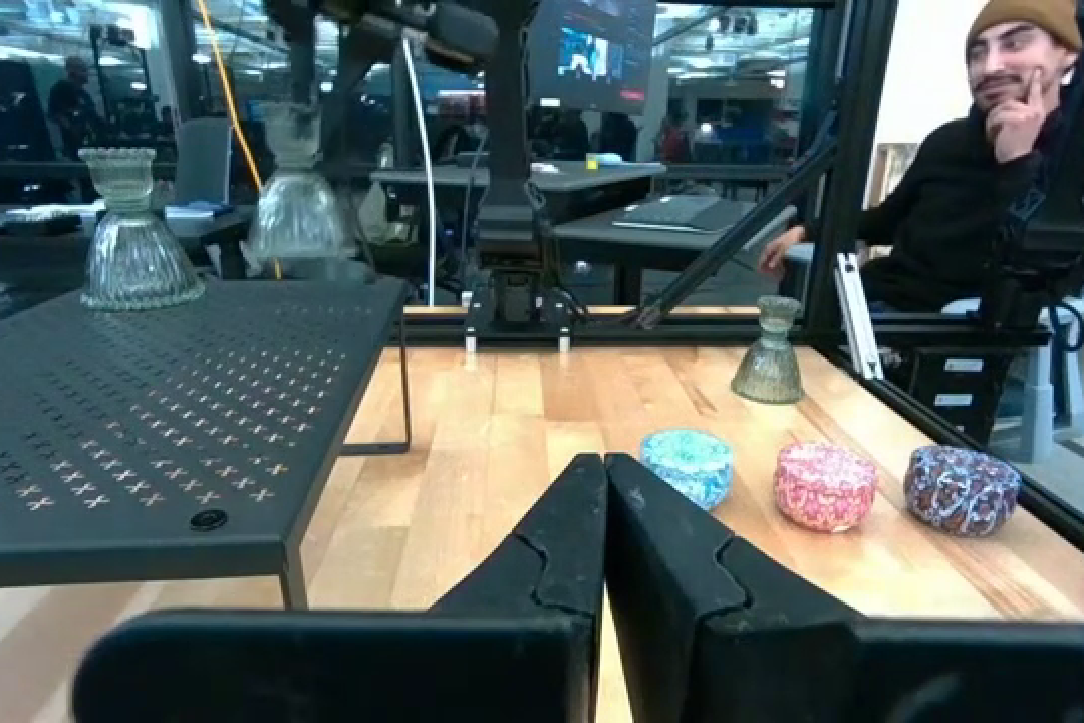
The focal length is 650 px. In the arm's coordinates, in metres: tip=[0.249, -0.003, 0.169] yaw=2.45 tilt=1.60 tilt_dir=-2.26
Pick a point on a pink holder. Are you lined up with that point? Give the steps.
Pink holder: pixel (824, 478)
Spot straight below the gripper: (582, 713)
Gap right in the picture ≈ 0.175 m
Gap up in the picture ≈ 0.273 m
Picture right, in the arm's axes = (cos(yaw), sin(yaw)) = (cos(2.45), sin(2.45)) = (-0.770, 0.638)
Picture up, in the arm's axes = (-sin(yaw), cos(yaw)) = (-0.638, -0.770)
Move = gap right × picture right + gap up × picture up = 0.175 × (-0.770, 0.638) + 0.273 × (-0.638, -0.770) = (-0.309, -0.099) m
Target = tip + move = (0.249, -0.003) + (-0.309, -0.099) = (-0.060, -0.102) m
Length of the move = √((-0.309)² + (-0.099)²) = 0.324 m
Lined up (within 0.02 m)? 0.324 ≥ 0.02, so no
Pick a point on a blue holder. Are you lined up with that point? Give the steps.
Blue holder: pixel (685, 454)
Spot straight below the gripper: (582, 713)
Gap right in the picture ≈ 0.091 m
Gap up in the picture ≈ 0.299 m
Picture right, in the arm's axes = (cos(yaw), sin(yaw)) = (cos(2.45), sin(2.45)) = (-0.770, 0.638)
Picture up, in the arm's axes = (-sin(yaw), cos(yaw)) = (-0.638, -0.770)
Move = gap right × picture right + gap up × picture up = 0.091 × (-0.770, 0.638) + 0.299 × (-0.638, -0.770) = (-0.261, -0.172) m
Target = tip + move = (0.249, -0.003) + (-0.261, -0.172) = (-0.012, -0.175) m
Length of the move = √((-0.261)² + (-0.172)²) = 0.313 m
Lined up (within 0.02 m)? 0.313 ≥ 0.02, so no
